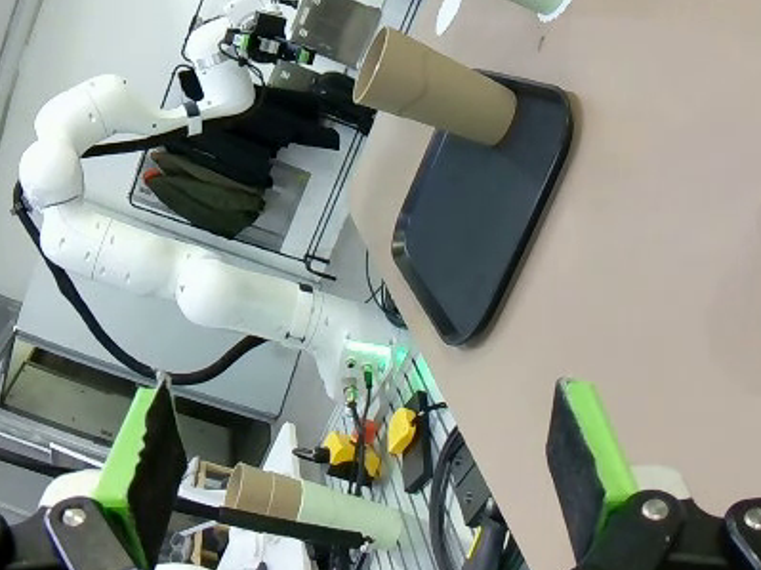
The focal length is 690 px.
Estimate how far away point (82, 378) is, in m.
4.49
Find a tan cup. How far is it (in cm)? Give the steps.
Pixel: (409, 79)
Edges: (426, 122), (448, 57)
Apparent span = √((448 − 426)² + (122 − 57)²) = 69 px
True span ≈ 6.9 cm
Depth = focal length × true span ÷ apparent span = 690 × 6.9 ÷ 69 = 69.0 cm
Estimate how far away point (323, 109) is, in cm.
417.5
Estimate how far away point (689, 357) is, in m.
0.36
